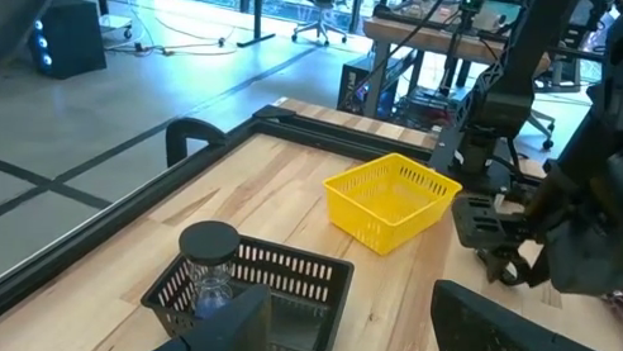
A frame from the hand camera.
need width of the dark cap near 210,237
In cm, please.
Roughly 4.4 cm

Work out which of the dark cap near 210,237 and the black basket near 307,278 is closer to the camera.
The dark cap

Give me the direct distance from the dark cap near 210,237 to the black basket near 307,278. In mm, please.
Roughly 116 mm

